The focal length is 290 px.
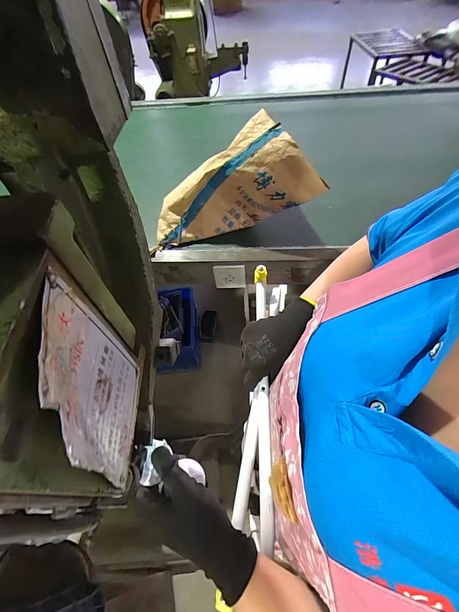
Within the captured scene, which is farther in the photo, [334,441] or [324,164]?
[324,164]

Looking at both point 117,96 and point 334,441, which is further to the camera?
point 334,441

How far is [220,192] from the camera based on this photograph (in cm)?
78.5

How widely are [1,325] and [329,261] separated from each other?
777 mm

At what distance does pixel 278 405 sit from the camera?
1.020 feet

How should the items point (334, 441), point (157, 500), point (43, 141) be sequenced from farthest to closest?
point (157, 500) → point (334, 441) → point (43, 141)

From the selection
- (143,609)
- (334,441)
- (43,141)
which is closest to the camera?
(43,141)

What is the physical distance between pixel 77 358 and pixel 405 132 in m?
1.813

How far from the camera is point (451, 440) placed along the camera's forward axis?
0.159m

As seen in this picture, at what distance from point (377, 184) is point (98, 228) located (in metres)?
1.705

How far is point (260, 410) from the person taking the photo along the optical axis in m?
0.401

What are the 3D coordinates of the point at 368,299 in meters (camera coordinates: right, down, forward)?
(0.111, -0.005, 0.228)

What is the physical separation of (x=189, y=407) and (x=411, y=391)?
1.384 metres

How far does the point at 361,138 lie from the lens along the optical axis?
1408mm

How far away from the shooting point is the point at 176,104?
158.4 centimetres

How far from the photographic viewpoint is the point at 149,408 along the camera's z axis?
278 millimetres

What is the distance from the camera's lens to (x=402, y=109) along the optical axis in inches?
53.39

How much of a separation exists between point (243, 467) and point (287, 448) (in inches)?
5.87

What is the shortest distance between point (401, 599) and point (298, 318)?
11.19 inches

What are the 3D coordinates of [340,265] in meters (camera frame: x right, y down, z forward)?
(0.167, -0.062, 0.431)

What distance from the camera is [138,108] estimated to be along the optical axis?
139.9 centimetres

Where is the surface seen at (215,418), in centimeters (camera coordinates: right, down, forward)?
(-7.0, 56.3, 143.1)

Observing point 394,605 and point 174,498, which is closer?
point 394,605
